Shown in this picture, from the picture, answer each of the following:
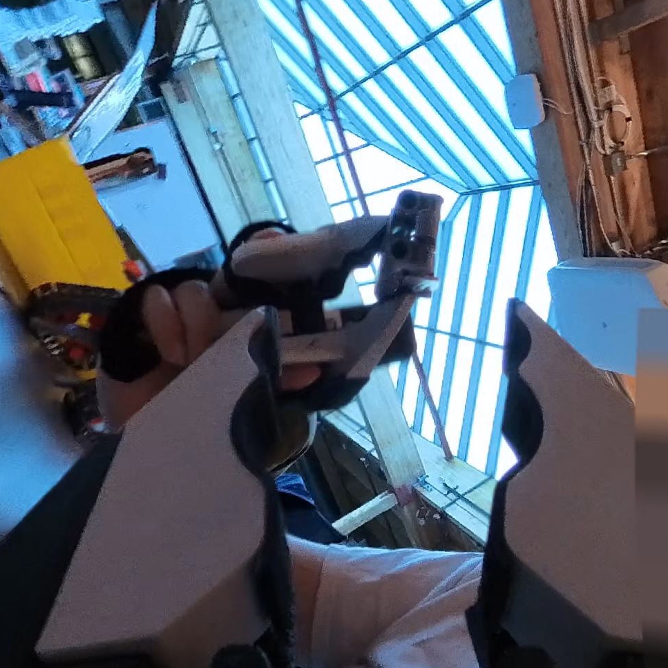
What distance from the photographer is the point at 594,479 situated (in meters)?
0.077

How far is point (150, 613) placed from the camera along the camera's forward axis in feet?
0.219

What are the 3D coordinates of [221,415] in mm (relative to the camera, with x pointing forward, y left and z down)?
(98, 18, 14)

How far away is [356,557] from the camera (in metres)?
0.521

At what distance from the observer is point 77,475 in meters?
0.088

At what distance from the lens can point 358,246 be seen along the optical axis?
23.8 cm

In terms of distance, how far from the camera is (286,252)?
24.5 cm

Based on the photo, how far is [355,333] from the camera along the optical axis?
9.41 inches

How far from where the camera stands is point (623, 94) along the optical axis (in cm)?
280.7

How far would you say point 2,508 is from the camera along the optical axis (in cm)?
27.6
